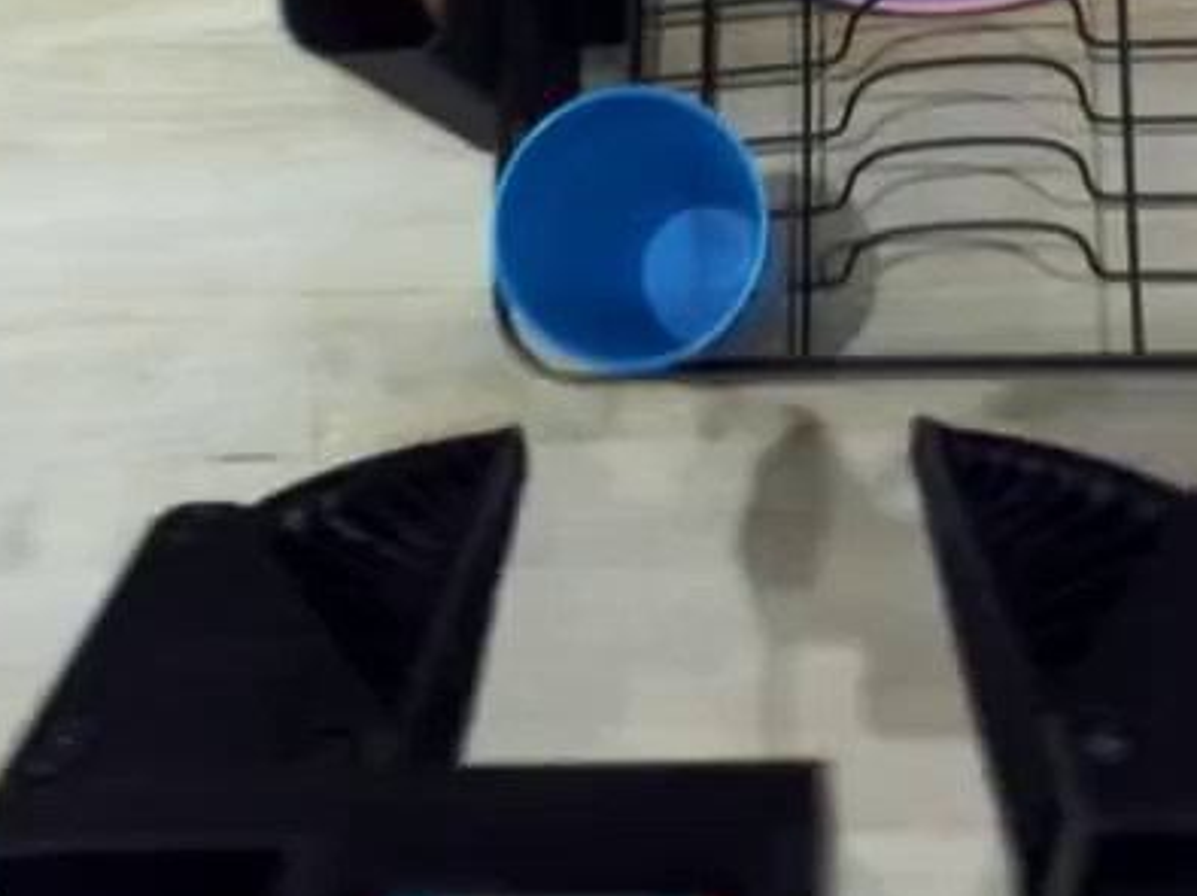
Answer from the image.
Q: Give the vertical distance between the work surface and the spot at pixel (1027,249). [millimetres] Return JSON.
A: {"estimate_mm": 0}
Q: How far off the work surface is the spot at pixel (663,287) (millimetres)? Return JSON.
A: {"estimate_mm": 24}
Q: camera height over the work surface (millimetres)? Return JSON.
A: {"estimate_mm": 398}
